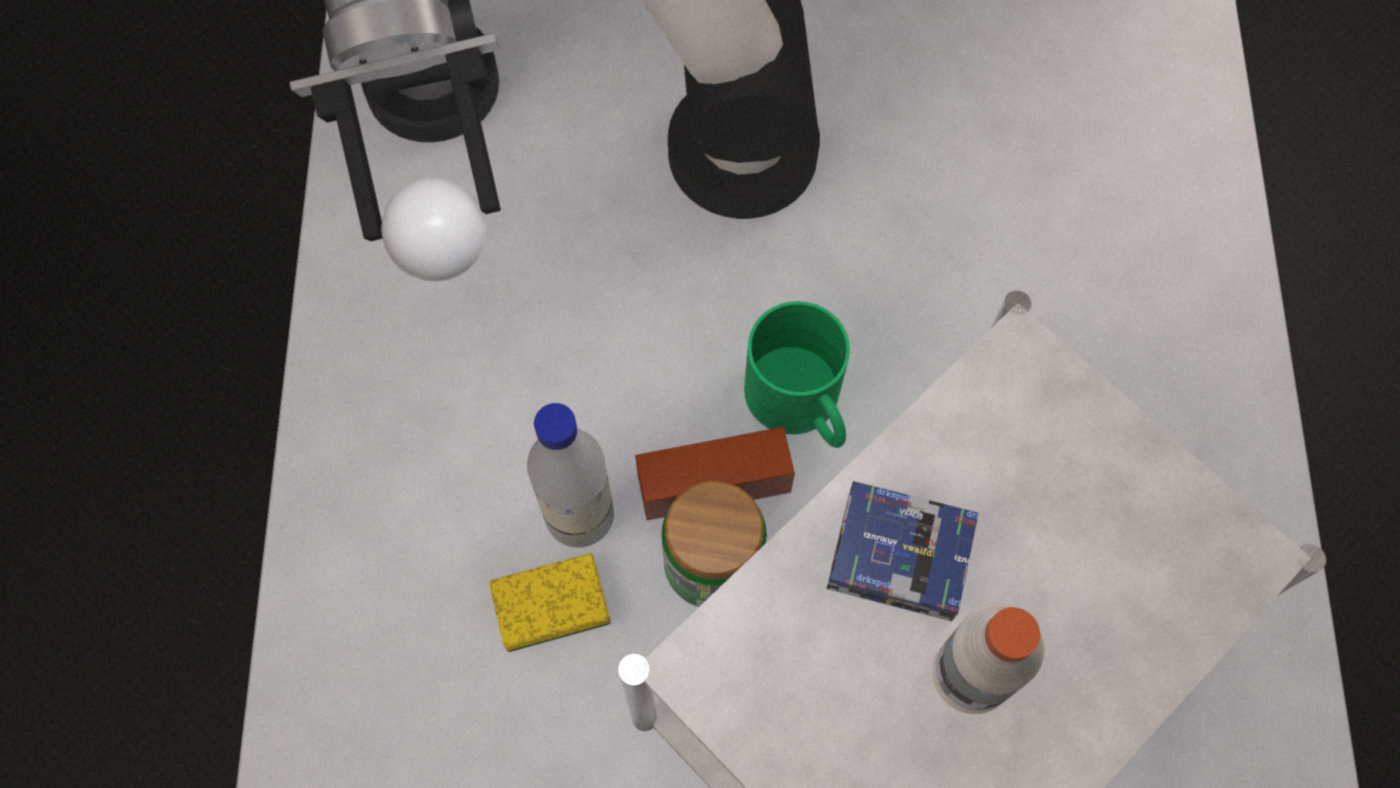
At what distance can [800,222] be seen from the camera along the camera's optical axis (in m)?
1.336

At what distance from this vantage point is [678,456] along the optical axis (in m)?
1.195

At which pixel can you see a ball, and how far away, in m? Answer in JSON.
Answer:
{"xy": [433, 229], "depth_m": 0.892}

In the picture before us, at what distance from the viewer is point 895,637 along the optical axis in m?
0.970

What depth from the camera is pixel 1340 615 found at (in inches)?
75.94

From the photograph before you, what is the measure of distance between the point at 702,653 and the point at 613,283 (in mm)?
451

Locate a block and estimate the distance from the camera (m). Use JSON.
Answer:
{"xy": [716, 461], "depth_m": 1.193}

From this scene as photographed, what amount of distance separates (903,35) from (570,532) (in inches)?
23.83

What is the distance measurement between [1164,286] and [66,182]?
5.367 ft

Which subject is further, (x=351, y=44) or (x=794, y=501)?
(x=794, y=501)

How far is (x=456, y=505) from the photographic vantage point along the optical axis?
123.6 cm

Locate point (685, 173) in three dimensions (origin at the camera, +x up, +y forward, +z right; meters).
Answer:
(0.203, 1.315, -0.013)

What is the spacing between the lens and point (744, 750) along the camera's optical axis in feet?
3.092

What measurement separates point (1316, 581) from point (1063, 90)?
0.515 m

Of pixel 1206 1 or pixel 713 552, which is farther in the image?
pixel 1206 1

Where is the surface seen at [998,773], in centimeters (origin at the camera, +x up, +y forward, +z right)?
(-24.9, 93.8, 19.5)

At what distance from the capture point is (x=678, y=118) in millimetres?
1335

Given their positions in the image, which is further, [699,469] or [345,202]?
[345,202]

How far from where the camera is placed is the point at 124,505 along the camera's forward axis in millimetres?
1979
